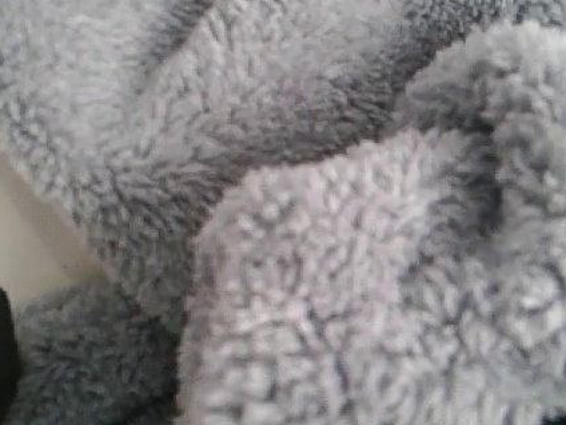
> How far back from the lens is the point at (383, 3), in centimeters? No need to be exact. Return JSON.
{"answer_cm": 11}
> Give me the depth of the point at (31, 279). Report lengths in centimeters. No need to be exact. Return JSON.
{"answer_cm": 14}
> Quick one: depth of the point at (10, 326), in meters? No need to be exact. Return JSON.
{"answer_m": 0.12}
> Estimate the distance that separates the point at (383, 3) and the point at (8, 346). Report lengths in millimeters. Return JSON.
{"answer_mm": 88}
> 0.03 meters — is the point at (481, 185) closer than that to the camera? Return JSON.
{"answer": false}
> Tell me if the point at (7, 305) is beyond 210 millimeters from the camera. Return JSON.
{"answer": false}
